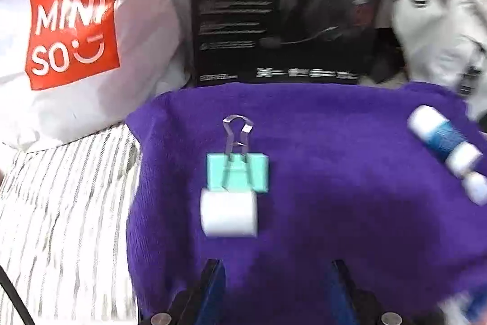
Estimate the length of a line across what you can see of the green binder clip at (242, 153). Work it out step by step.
Real span ≈ 3.8 cm
Edge pixels: (208, 153), (261, 153)
Span in the image = 261 - 208 = 53 px
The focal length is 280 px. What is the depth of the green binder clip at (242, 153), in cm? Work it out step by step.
Depth = focal length × real span / span in the image = 280 × 3.8 / 53 = 20.1 cm
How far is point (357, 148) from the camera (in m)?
0.245
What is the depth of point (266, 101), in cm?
24.1
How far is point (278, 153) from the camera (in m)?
0.230
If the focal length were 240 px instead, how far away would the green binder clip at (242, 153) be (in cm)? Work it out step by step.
Depth = focal length × real span / span in the image = 240 × 3.8 / 53 = 17.2 cm
